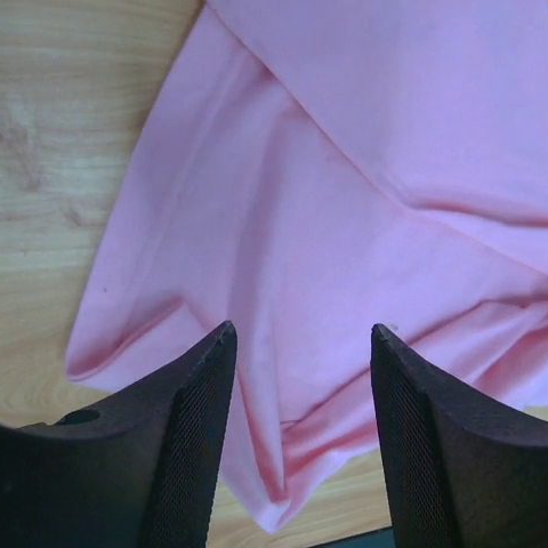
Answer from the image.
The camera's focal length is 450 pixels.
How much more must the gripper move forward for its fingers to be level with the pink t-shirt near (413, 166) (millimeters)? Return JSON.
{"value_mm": 106}

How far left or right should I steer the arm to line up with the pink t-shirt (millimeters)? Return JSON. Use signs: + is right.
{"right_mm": 55}

